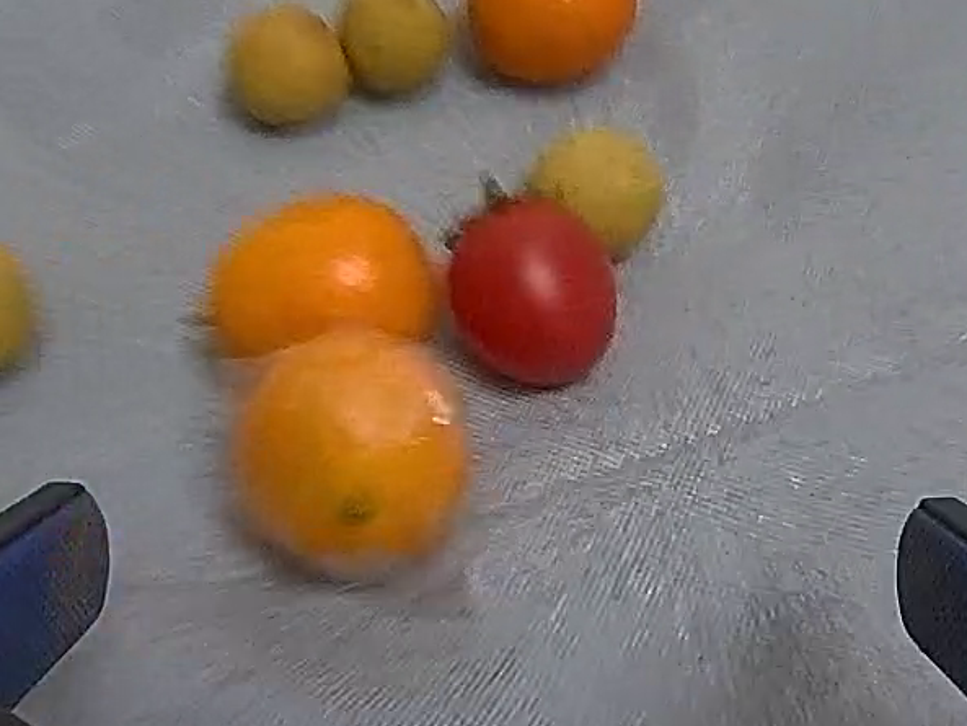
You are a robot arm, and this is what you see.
The red tomato lies at roughly 20.4 centimeters from the camera.
The width across the red tomato works out to 2.8 centimeters.
